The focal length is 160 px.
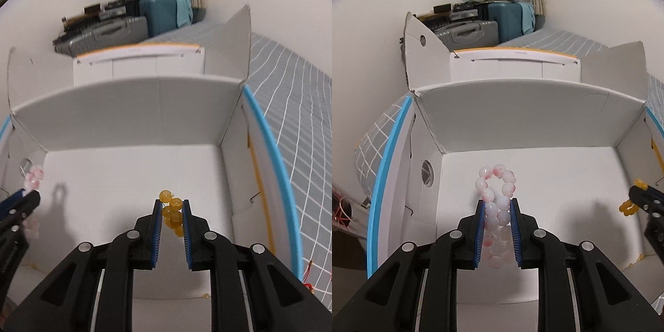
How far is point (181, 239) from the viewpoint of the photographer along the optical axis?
0.178 metres

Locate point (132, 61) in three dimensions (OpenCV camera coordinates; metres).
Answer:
(-0.085, -0.253, 0.314)

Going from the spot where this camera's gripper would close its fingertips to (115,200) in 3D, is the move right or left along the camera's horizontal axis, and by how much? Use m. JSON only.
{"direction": "left", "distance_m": 0.076}

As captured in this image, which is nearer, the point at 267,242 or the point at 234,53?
the point at 267,242

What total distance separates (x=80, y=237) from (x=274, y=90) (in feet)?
1.992

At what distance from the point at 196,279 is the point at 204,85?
0.738 ft

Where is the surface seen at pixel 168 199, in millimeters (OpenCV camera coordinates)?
(2, 26, 119)

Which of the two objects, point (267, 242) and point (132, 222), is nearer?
point (267, 242)

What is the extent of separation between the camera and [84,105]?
16.5 centimetres

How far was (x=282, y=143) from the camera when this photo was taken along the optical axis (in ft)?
0.832

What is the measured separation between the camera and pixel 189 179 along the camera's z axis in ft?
0.707

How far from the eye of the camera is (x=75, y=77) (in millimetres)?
320

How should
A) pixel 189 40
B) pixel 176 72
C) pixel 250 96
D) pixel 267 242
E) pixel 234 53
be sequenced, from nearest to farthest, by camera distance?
1. pixel 267 242
2. pixel 250 96
3. pixel 234 53
4. pixel 176 72
5. pixel 189 40

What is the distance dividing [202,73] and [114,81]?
0.883 feet

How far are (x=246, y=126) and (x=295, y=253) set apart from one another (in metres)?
0.127

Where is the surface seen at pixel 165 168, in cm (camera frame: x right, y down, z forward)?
(-0.1, 0.3, 22.5)

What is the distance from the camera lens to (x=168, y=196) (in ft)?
0.394

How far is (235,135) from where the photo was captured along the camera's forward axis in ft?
0.579

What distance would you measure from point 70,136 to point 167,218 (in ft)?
0.656

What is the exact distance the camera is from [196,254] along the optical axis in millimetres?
66

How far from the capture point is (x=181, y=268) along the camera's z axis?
16.1 cm

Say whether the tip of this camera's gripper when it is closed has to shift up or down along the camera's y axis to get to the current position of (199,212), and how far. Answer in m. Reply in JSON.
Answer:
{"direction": "down", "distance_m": 0.023}

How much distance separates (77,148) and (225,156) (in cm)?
24.3

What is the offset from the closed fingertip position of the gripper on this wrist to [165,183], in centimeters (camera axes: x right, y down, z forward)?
(-0.8, -1.4, 8.5)

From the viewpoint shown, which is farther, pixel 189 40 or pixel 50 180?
pixel 189 40

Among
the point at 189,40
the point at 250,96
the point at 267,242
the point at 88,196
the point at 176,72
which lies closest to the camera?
the point at 267,242

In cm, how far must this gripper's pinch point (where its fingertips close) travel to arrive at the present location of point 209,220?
8.3
